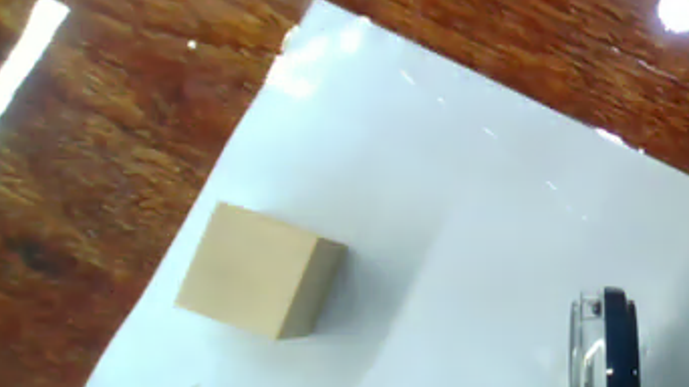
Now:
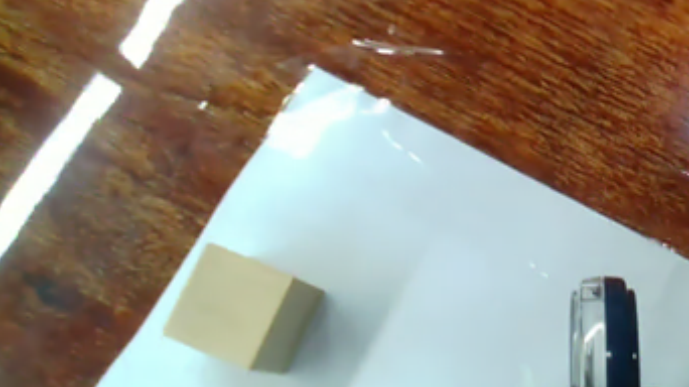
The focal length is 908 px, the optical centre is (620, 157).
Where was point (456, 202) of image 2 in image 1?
[484, 144]
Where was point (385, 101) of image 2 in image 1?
[399, 34]
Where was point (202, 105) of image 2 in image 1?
[192, 43]
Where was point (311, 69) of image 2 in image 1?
[313, 0]
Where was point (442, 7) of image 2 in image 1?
out of view
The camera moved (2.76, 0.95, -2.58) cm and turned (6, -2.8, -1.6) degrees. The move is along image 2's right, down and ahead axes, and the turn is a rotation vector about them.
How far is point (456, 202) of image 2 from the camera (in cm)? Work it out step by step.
In image 1: (484, 144)
Lens distortion: small
With the camera's turn undone = (484, 144) rotated by (-6, 2.8, 1.6) degrees = (528, 236)
Shift in x = 528 − 456 = 72 px
Pixels from centre = 528 − 620 = -92 px
Depth = (focal length × move right − pixels from centre × move ahead) ÷ shift = (908 × 2.76 − (-92) × (-2.58)) ÷ 72 = (2506.08 − 237.36) ÷ 72 = 2268.72 ÷ 72 = 31.5 cm
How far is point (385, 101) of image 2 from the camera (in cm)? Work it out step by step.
In image 1: (399, 34)
Lens distortion: small
With the camera's turn undone = (399, 34) rotated by (-6, 2.8, 1.6) degrees = (449, 125)
Shift in x = 449 − 385 = 64 px
Pixels from centre = 449 − 620 = -171 px
Depth = (focal length × move right − pixels from centre × move ahead) ÷ shift = (908 × 2.76 − (-171) × (-2.58)) ÷ 64 = (2506.08 − 441.18) ÷ 64 = 2064.9 ÷ 64 = 32.3 cm
